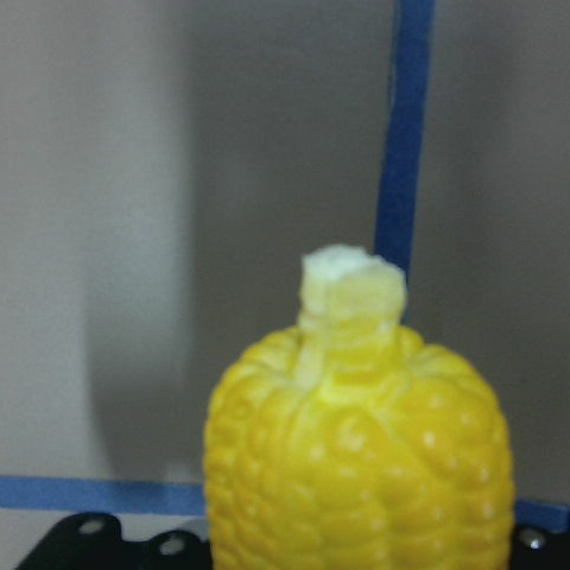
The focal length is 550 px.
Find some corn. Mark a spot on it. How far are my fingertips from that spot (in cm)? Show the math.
Where the fingertips would meet: at (329, 484), depth ≈ 16.0 cm
Corn: at (359, 451), depth ≈ 9.2 cm
Forward = object depth - fingertip depth = 9.2 - 16.0 = -6.8 cm
Right of the fingertips ≈ 0.0 cm
Down from the fingertips ≈ -3.0 cm
Total distance = sqrt(forward^2 + right^2 + down^2) = sqrt((-6.8)^2 + 0.0^2 + (-3.0)^2) = 7.4 cm
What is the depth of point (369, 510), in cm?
9.1
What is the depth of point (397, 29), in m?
0.142
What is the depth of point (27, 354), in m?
0.153
